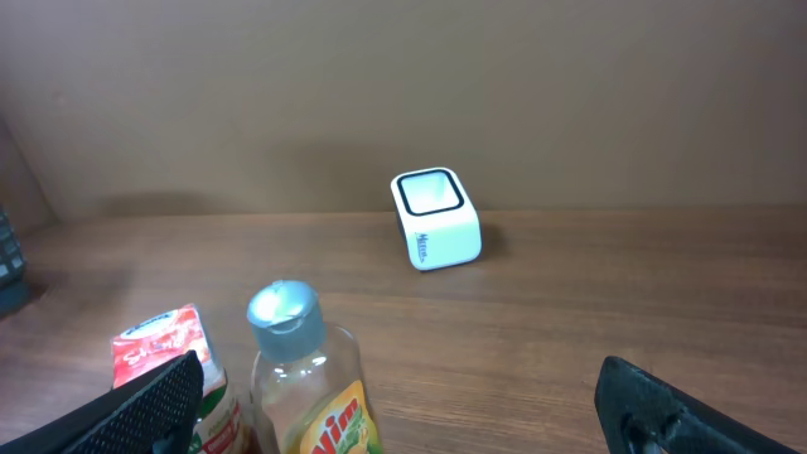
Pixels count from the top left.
forward distance from the fingertips along the tool axis to the bottle @ (315,416) (metres): 0.062
TCP correction for the bottle @ (315,416) (metres; count left and down as positive): 0.039, 0.086
